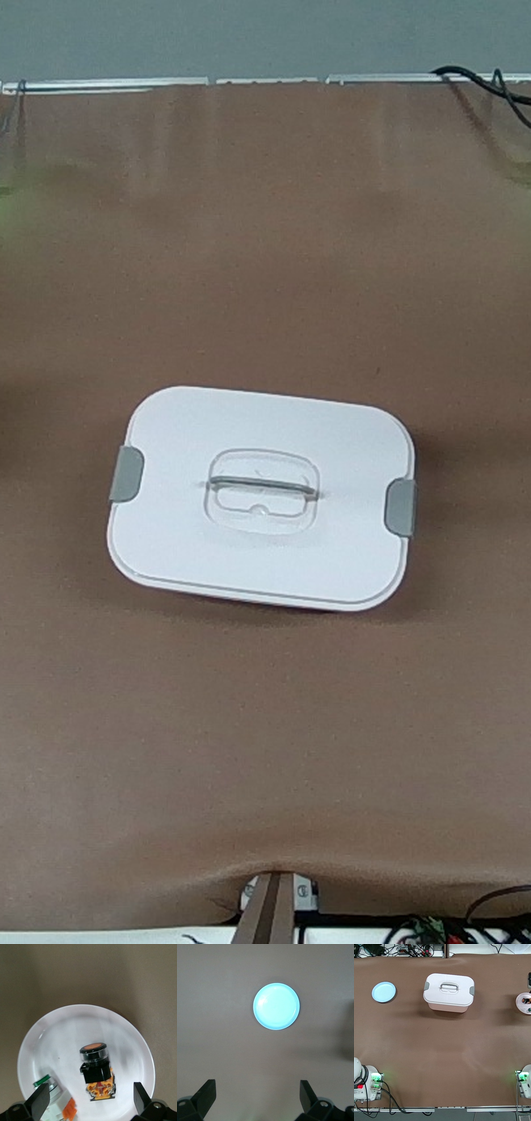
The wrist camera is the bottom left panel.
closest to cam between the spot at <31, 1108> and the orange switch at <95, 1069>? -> spot at <31, 1108>
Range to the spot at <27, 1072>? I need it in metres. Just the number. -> 0.214
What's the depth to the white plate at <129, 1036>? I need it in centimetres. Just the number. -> 18.0
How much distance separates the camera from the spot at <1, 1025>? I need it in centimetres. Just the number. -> 23.0
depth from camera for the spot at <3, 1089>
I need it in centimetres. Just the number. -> 24.1
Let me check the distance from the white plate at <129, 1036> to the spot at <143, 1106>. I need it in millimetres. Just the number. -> 88
